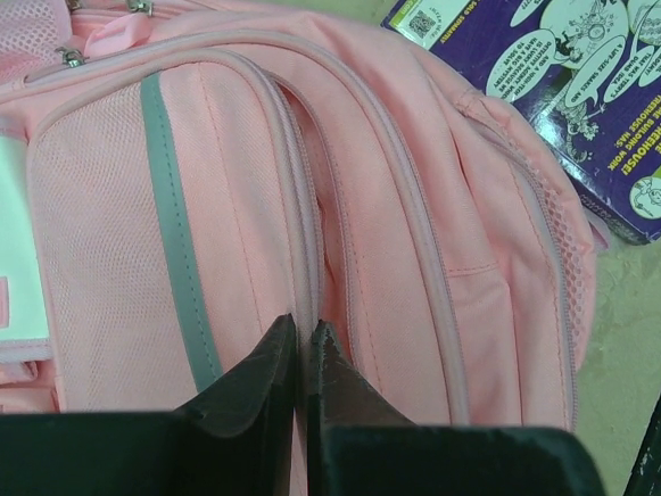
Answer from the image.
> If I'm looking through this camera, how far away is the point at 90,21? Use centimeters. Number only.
22.1
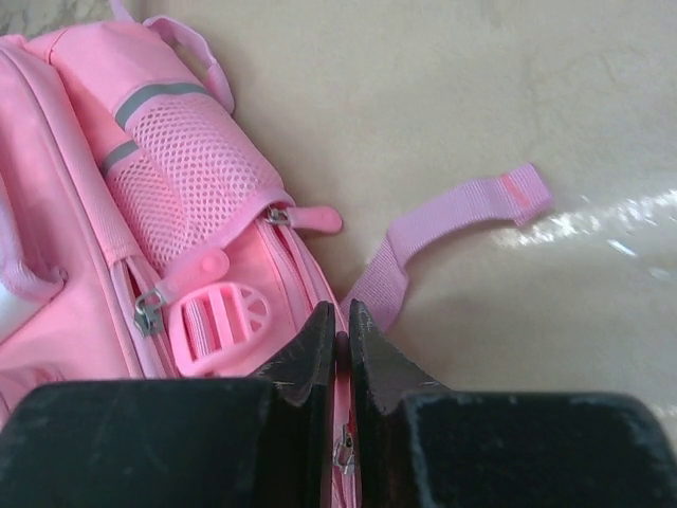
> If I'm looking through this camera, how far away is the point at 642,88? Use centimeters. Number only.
15.4
